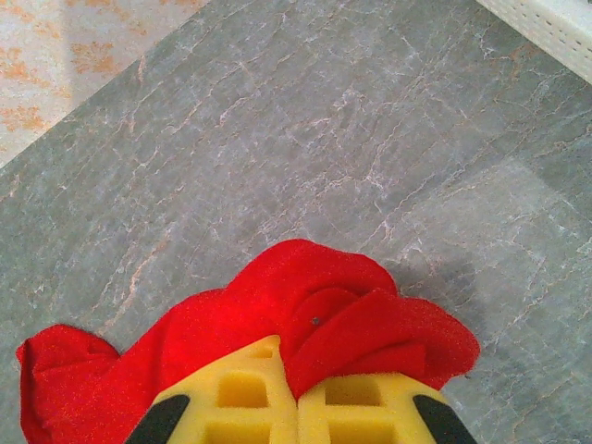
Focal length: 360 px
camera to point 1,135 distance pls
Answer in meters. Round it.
0.50m

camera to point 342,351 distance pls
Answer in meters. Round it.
0.07m

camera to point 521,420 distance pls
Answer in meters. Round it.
0.26m

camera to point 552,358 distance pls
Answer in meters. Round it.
0.25m

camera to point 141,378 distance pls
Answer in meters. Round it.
0.36m

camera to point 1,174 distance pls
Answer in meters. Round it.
0.55m

